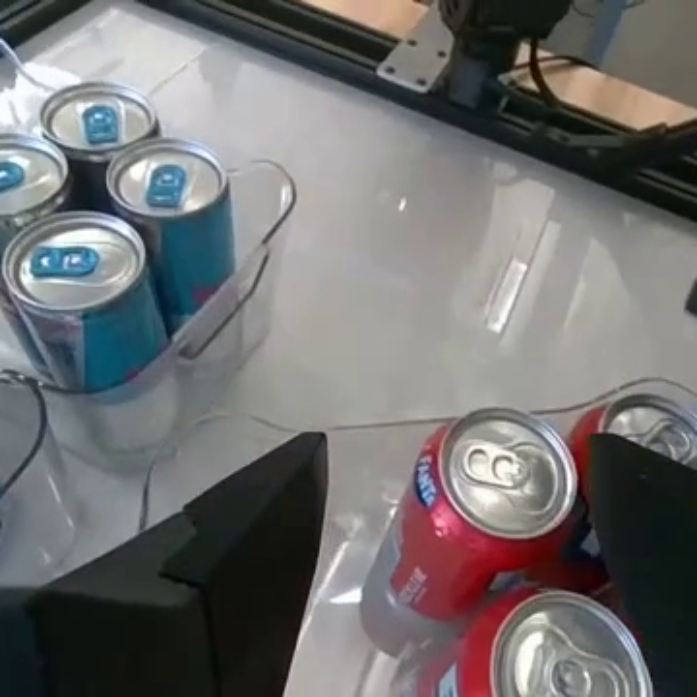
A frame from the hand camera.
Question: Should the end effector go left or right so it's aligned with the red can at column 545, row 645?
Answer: right

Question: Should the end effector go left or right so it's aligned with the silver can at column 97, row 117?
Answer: left

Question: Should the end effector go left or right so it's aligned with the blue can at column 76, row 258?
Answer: left

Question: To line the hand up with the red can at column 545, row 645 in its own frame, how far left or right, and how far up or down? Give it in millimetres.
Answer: right 36 mm / down 111 mm

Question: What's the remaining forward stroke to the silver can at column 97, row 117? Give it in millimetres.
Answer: ~182 mm

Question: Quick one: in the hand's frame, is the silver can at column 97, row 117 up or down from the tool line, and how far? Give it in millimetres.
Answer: up 60 mm

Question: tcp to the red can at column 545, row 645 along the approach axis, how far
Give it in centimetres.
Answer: ~7.0 cm

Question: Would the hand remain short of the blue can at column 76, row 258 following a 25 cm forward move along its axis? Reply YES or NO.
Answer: NO

